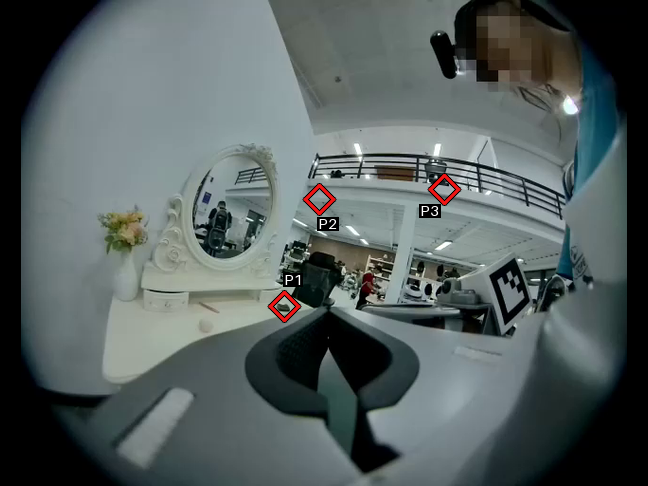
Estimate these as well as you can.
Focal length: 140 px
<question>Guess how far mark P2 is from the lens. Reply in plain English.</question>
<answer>Estimated at 3.37m.</answer>
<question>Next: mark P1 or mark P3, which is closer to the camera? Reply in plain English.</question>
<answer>Looks like mark P1.</answer>
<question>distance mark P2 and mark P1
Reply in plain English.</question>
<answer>~2.95m</answer>
